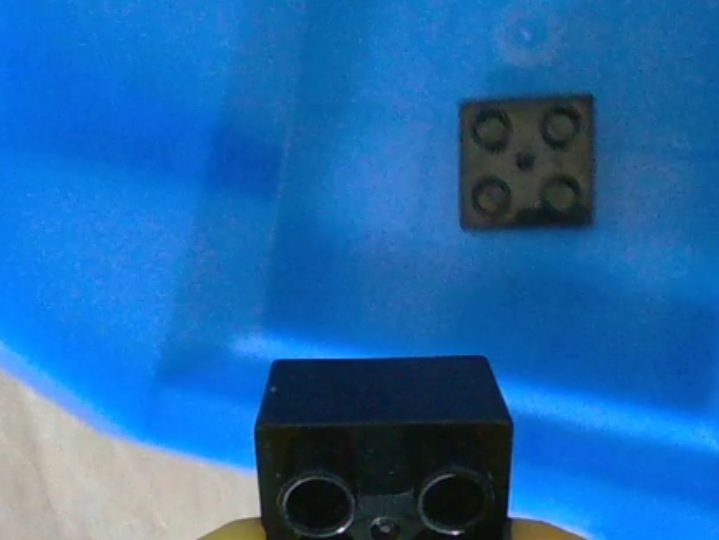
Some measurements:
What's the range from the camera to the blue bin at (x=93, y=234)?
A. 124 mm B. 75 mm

A

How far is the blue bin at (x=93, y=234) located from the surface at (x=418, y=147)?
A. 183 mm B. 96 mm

B

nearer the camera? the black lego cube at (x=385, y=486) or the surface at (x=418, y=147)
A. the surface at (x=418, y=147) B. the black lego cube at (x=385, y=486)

B

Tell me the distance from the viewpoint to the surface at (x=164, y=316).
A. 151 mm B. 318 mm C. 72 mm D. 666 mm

A

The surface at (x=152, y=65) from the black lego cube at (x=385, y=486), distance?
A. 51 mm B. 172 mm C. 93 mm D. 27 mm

C

